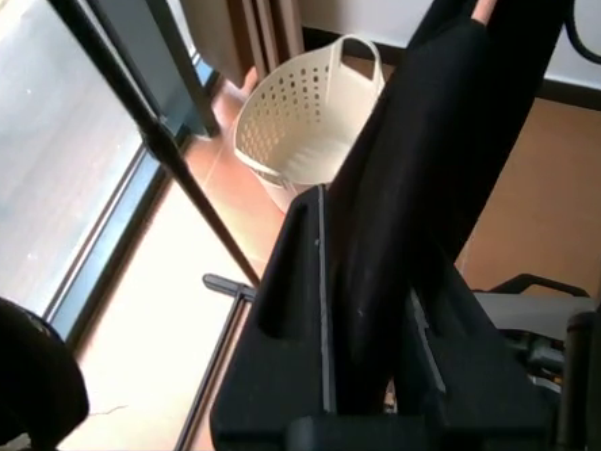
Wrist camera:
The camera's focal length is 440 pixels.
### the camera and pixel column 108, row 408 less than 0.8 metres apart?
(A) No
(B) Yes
A

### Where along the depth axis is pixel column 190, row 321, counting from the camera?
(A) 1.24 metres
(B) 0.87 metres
A

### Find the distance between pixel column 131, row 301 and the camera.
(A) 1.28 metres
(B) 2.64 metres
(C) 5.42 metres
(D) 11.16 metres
A

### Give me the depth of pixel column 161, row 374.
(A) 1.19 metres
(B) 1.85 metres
A

